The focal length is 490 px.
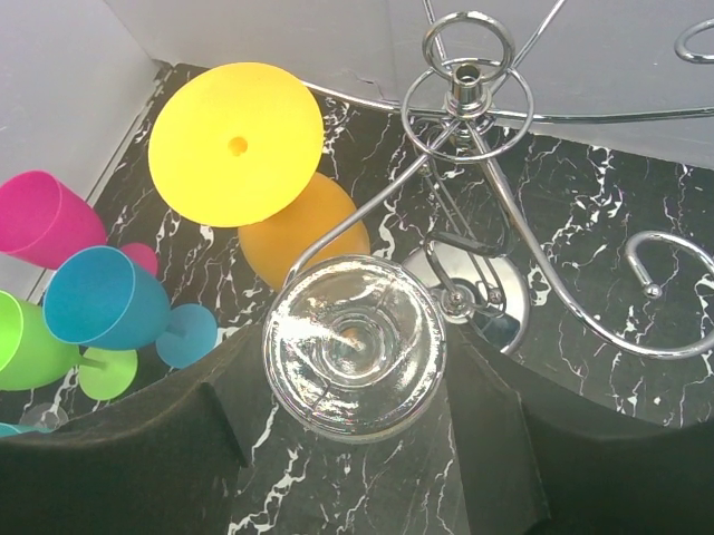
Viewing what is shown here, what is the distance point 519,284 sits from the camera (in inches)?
19.02

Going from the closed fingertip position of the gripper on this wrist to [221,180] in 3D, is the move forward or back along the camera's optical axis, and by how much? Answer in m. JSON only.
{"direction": "forward", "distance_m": 0.052}

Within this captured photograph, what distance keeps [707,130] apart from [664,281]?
155mm

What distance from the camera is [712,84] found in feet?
1.40

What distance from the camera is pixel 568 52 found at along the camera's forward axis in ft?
1.49

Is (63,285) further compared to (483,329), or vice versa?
(483,329)

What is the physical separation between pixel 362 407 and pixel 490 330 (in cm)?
35.4

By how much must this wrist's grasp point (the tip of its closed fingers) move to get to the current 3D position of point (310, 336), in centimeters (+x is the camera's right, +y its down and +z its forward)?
(-1.4, 0.1, 0.1)

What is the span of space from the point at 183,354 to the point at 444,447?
298 millimetres

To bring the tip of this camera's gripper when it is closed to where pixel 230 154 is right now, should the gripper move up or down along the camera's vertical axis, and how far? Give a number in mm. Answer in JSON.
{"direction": "up", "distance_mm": 68}

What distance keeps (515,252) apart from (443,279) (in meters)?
0.11

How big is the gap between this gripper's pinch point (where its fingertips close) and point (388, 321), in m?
0.01

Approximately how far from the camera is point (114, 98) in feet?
2.31

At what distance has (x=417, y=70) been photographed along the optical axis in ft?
1.80

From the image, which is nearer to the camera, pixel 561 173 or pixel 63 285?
pixel 63 285

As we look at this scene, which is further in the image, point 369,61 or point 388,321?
point 369,61

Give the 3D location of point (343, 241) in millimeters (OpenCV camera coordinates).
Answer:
(-8, -16, 294)

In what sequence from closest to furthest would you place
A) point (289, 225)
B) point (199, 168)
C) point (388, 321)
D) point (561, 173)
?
point (388, 321), point (199, 168), point (289, 225), point (561, 173)

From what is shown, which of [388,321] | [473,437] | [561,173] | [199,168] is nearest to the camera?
[473,437]

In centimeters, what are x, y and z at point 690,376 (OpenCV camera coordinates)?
(31.0, 10.1, 44.1)

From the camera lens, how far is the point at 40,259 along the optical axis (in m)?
0.45

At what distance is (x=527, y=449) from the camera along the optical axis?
2.92 inches

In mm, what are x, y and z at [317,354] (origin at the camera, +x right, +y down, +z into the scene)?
(-12, 27, 149)

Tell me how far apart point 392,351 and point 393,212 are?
1.377ft

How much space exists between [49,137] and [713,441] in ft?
2.48

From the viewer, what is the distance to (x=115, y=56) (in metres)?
0.69

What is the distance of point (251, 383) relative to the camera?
125 mm
